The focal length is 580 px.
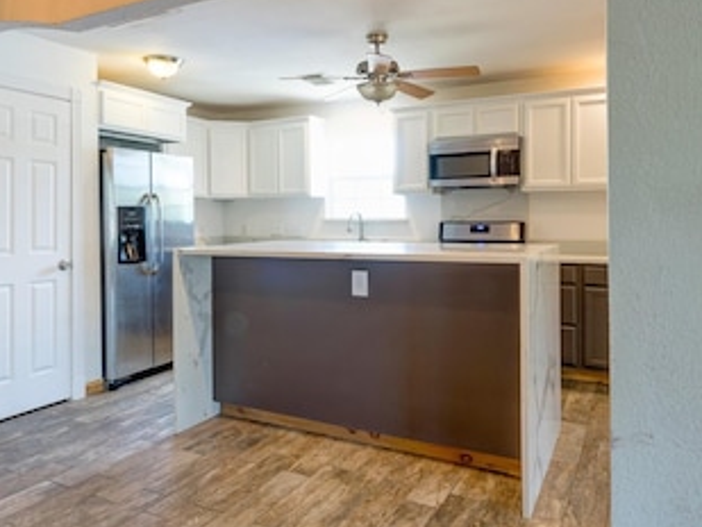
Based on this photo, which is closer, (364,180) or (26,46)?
(26,46)

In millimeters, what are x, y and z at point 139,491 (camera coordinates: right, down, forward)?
(-971, 1025, 2678)

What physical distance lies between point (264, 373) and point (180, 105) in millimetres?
2617

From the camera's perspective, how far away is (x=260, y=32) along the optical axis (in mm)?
3529

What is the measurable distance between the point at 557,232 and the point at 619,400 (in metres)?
3.63

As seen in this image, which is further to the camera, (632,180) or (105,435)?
(105,435)

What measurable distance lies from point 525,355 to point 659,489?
98 cm

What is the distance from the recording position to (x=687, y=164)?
143cm

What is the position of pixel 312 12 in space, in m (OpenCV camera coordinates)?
(-0.23, -1.46, 3.19)

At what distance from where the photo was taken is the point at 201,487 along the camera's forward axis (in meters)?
2.72

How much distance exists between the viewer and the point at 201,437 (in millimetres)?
3308

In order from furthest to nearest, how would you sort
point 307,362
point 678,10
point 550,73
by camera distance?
point 550,73
point 307,362
point 678,10

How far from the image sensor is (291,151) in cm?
561

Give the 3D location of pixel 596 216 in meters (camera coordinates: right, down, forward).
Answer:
(2.01, -0.41, 4.83)

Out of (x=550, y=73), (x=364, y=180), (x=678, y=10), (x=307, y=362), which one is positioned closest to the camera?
(x=678, y=10)

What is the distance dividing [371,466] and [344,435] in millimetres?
346

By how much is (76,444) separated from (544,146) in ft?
12.8

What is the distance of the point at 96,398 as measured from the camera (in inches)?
158

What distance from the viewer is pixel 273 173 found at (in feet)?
18.7

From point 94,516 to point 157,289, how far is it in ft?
7.41

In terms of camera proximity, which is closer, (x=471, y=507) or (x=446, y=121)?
(x=471, y=507)

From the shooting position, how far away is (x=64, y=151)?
150 inches

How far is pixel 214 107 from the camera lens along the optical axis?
5931 millimetres
